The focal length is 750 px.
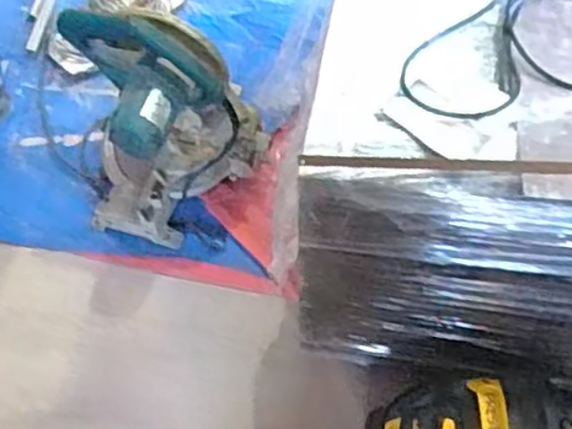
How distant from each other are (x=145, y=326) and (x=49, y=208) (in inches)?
14.28

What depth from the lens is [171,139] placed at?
1.64 metres

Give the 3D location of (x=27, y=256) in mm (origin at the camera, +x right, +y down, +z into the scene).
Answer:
(-568, 92, 1614)

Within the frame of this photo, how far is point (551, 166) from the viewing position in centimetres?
84.4

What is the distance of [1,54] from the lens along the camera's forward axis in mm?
2066

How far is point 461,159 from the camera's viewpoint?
0.83 meters

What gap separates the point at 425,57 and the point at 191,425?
3.070 feet

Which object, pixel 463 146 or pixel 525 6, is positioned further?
pixel 525 6

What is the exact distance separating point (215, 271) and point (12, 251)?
1.487 feet

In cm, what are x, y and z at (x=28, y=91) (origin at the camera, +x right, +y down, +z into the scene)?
(-65.7, -31.2, 190.4)

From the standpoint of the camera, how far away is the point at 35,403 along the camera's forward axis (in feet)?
5.20

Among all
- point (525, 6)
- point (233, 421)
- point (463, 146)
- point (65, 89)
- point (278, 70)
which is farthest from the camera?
point (65, 89)

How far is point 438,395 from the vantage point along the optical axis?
4.169 feet

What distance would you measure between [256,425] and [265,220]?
448 millimetres

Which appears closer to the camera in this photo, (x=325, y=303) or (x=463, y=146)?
(x=463, y=146)

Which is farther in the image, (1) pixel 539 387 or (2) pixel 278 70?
(2) pixel 278 70

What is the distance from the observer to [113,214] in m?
1.62

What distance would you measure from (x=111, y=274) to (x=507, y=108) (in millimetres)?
1010

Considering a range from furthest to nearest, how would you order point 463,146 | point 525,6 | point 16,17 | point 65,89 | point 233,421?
point 16,17 → point 65,89 → point 233,421 → point 525,6 → point 463,146

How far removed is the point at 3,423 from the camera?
1571 mm

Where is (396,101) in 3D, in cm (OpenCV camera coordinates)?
(12.9, -13.1, 89.1)

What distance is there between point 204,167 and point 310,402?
1.881 ft

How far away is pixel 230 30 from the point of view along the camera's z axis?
2010mm
